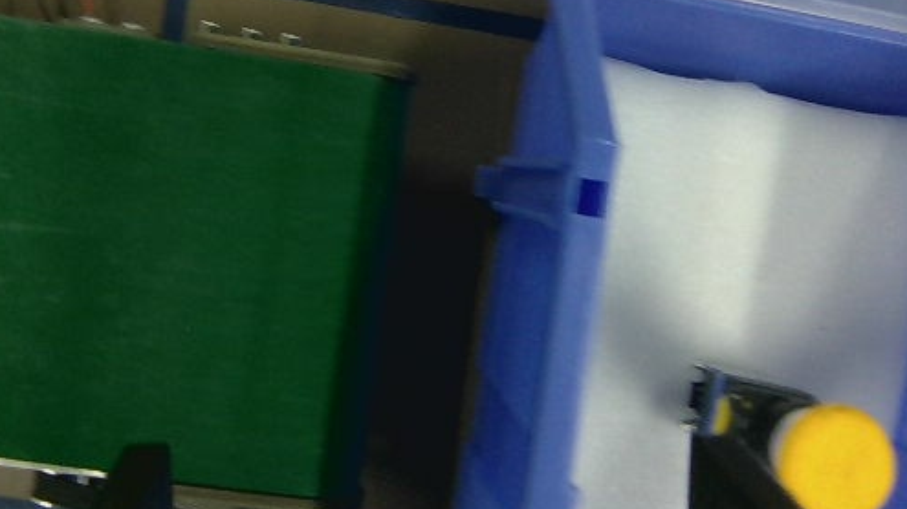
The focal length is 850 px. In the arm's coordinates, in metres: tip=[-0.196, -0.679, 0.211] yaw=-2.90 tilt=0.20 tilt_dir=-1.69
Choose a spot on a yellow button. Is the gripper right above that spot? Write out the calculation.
Yellow button: pixel (830, 453)
Spot straight below the gripper: (369, 342)
Offset right in the picture ≈ 0.145 m
Offset up in the picture ≈ -0.035 m
Picture right, in the arm's axes = (cos(yaw), sin(yaw)) = (cos(-2.90), sin(-2.90)) = (-0.971, -0.239)
Picture up, in the arm's axes = (-sin(yaw), cos(yaw)) = (0.239, -0.971)
Move = offset right × picture right + offset up × picture up = 0.145 × (-0.971, -0.239) + (-0.035) × (0.239, -0.971) = (-0.149, -0.001) m
Target = tip + move = (-0.196, -0.679) + (-0.149, -0.001) = (-0.345, -0.680) m
Distance to move = √((-0.149)² + (-0.001)²) = 0.149 m
Lined up (within 0.02 m)? 0.149 ≥ 0.02, so no
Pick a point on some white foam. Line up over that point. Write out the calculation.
White foam: pixel (770, 213)
Spot straight below the gripper: (369, 342)
Offset right in the picture ≈ 0.169 m
Offset up in the picture ≈ 0.042 m
Picture right, in the arm's axes = (cos(yaw), sin(yaw)) = (cos(-2.90), sin(-2.90)) = (-0.971, -0.239)
Picture up, in the arm's axes = (-sin(yaw), cos(yaw)) = (0.239, -0.971)
Move = offset right × picture right + offset up × picture up = 0.169 × (-0.971, -0.239) + 0.042 × (0.239, -0.971) = (-0.154, -0.081) m
Target = tip + move = (-0.196, -0.679) + (-0.154, -0.081) = (-0.350, -0.760) m
Distance to move = √((-0.154)² + (-0.081)²) = 0.174 m
Already lined up (within 0.02 m)? 0.174 ≥ 0.02, so no
